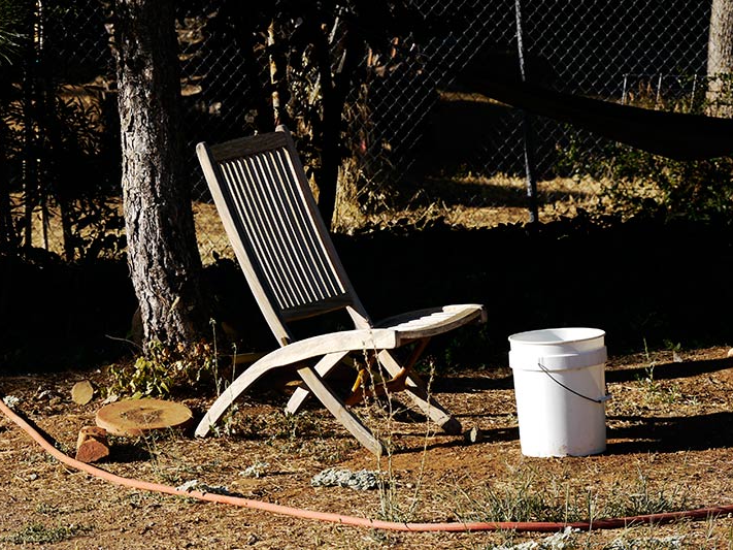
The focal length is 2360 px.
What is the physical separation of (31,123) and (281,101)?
58.3 inches

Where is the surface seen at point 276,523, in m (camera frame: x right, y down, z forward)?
(-0.28, 0.78, 7.42)

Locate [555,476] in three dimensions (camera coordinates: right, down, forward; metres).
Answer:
(0.65, 0.69, 8.09)

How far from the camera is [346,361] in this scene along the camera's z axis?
1059 cm

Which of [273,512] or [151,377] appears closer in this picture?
[273,512]

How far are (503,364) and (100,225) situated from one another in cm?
278

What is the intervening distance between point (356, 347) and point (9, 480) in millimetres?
1420

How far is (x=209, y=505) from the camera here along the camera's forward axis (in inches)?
309

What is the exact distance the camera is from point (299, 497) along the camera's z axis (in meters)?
7.98

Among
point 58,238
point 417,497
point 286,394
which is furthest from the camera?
point 58,238

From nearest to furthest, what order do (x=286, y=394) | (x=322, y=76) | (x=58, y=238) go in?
1. (x=286, y=394)
2. (x=322, y=76)
3. (x=58, y=238)

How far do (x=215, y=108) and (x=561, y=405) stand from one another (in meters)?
11.1

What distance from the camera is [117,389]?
10.6 meters

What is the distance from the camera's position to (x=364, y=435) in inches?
339

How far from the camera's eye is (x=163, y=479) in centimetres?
847

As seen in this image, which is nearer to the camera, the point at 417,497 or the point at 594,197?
the point at 417,497

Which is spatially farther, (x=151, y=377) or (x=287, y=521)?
(x=151, y=377)

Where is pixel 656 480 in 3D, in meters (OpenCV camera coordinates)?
(0.98, 0.69, 7.95)

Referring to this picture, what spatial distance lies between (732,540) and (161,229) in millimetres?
4340

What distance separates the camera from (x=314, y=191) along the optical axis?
54.2ft

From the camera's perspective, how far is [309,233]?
10.2 metres

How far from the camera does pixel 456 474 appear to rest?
8374 mm

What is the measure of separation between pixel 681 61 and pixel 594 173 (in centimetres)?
1427
